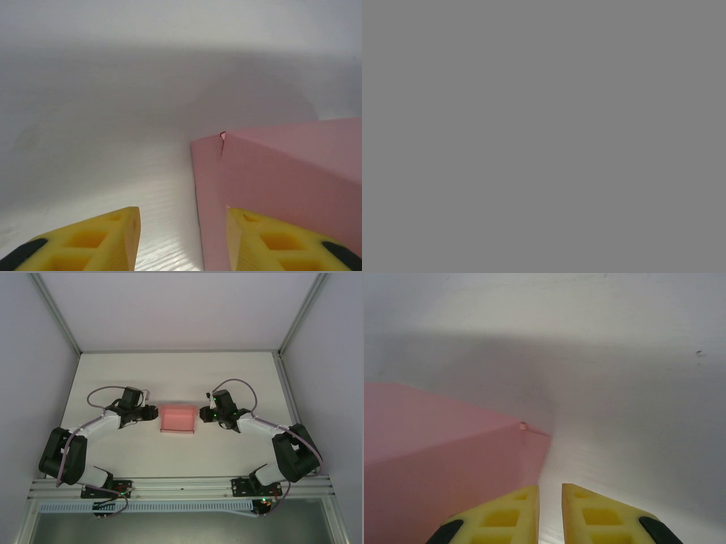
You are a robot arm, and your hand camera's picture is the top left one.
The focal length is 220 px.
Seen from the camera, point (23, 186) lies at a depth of 12 centimetres.
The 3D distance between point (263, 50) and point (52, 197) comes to 20 centimetres.
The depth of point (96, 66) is 14 centimetres.
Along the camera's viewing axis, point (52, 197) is 13 centimetres out.
